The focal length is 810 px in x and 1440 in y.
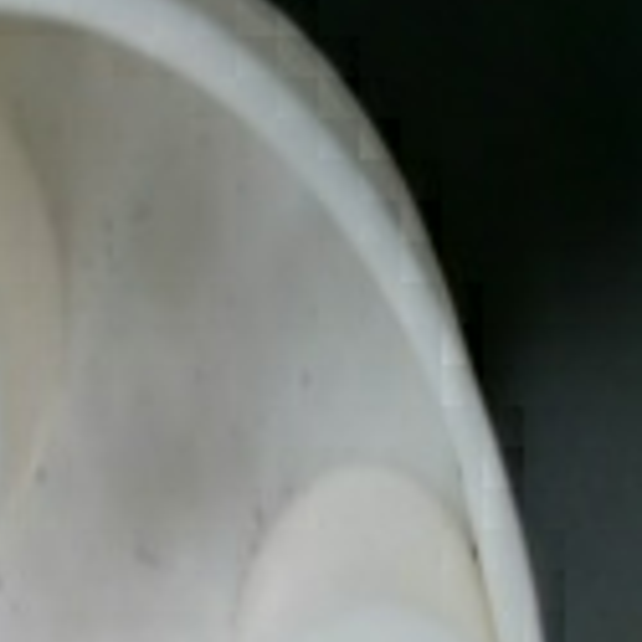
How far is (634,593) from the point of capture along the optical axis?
11.0 cm

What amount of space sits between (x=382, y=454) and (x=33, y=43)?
1.65 inches

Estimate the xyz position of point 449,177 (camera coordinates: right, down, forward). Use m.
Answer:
(0.016, -0.010, 0.100)

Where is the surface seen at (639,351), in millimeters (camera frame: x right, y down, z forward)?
(41, 2, 104)

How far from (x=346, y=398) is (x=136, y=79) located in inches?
1.11

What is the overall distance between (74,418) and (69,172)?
0.053 feet

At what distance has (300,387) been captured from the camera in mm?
86

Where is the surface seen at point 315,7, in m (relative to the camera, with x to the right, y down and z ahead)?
(-0.001, -0.021, 0.097)

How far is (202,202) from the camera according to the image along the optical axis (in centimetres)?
8.5

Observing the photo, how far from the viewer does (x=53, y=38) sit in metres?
0.080

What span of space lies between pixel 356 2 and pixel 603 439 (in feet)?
0.149

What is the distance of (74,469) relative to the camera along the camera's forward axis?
3.62 inches

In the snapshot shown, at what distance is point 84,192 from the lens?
0.085m

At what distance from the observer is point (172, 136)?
0.084 metres

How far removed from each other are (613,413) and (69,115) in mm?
70

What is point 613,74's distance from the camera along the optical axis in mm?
98

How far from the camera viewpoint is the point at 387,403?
8.4 centimetres

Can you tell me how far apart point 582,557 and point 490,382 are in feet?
0.064
